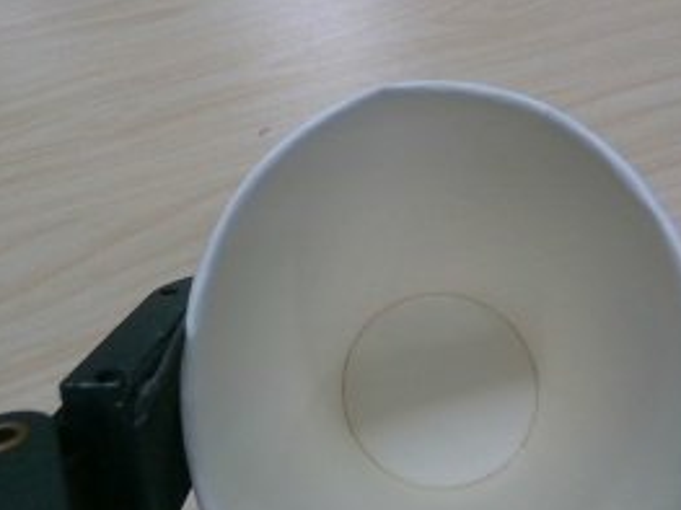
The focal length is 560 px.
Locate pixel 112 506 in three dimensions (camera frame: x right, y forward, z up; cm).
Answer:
(-2.8, 7.0, -3.1)

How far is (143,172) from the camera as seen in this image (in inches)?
8.98

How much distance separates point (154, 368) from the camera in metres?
0.072

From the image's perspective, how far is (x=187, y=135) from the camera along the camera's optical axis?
23.4 cm

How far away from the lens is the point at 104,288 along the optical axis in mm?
204

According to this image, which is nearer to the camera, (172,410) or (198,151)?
(172,410)

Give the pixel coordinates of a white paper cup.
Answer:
(446, 278)

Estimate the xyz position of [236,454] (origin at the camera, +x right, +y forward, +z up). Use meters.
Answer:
(-0.015, 0.081, -0.029)

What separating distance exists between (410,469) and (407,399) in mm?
17

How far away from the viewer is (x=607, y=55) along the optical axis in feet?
0.713

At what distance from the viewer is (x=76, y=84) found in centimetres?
26.2

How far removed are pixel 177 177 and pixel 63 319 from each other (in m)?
0.066

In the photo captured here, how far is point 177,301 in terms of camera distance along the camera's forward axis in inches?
3.40

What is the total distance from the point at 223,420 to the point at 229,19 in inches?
9.09

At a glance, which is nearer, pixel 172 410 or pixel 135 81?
pixel 172 410

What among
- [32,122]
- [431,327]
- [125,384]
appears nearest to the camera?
[125,384]

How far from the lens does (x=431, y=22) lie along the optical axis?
0.243m

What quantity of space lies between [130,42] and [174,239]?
11.8cm
